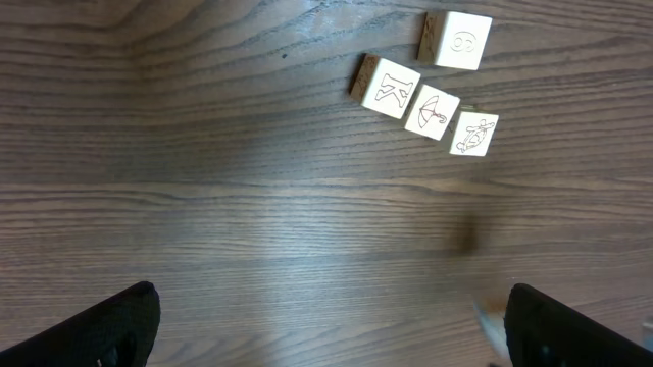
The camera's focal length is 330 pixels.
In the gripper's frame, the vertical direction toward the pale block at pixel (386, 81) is up.
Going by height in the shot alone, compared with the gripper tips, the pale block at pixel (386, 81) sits higher.
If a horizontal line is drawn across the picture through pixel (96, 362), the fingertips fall above it.
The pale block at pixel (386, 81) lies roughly 14.5 centimetres from the fingertips.
